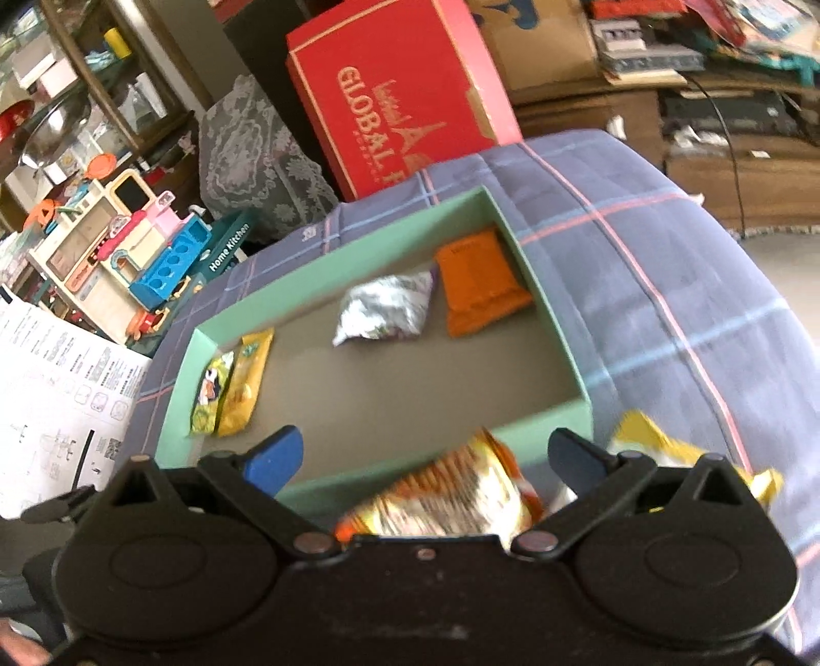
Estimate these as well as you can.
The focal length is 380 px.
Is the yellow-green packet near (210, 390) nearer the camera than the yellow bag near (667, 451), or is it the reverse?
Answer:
yellow bag
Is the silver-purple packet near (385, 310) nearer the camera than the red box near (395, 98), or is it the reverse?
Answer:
silver-purple packet
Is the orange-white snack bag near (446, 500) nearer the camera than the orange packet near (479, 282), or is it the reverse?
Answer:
orange-white snack bag
